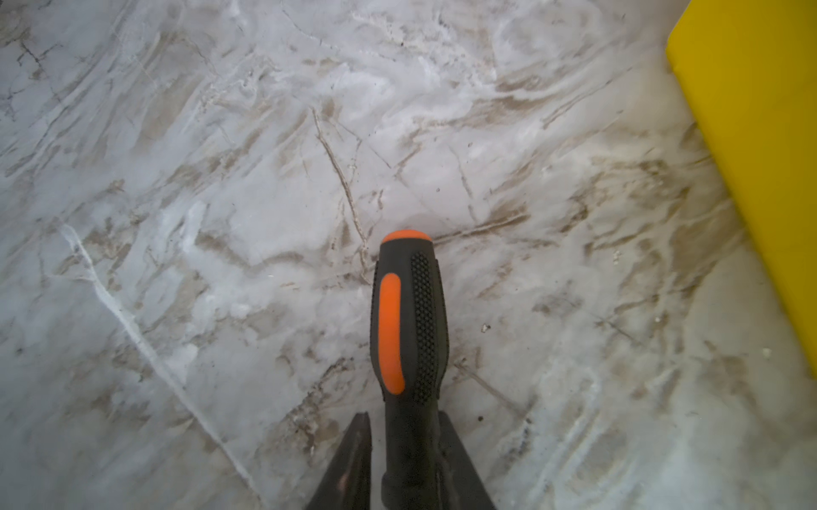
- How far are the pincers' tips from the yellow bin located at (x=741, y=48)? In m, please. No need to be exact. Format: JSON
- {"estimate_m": 0.18}
